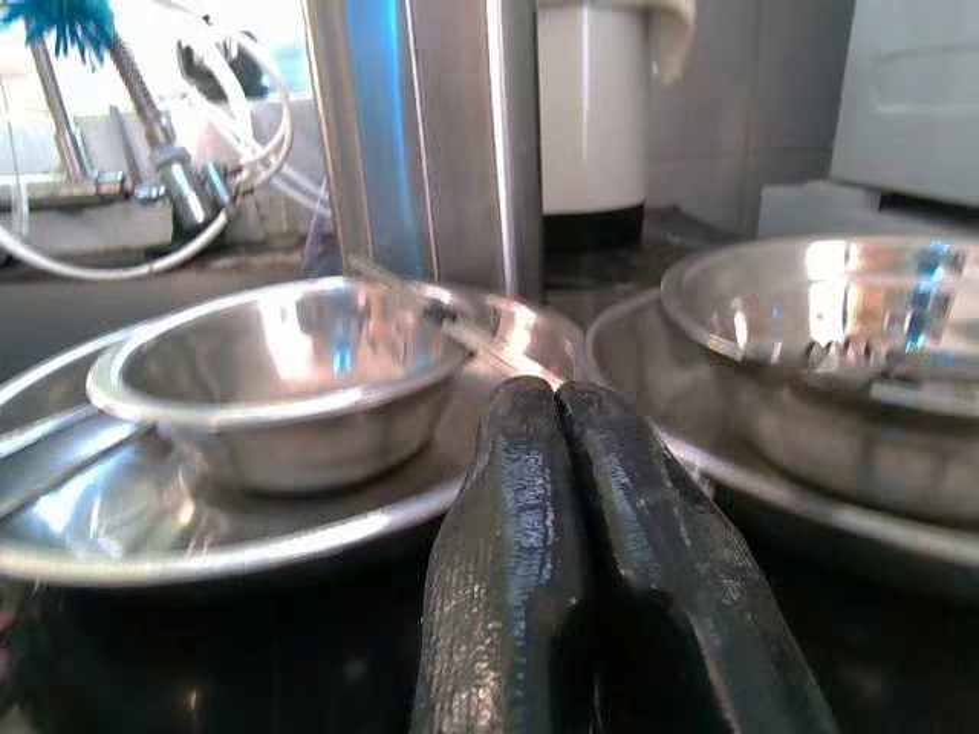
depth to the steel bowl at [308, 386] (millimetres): 227
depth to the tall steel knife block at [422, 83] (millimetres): 278
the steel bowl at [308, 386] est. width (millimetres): 94
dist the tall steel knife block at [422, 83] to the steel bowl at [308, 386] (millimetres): 151
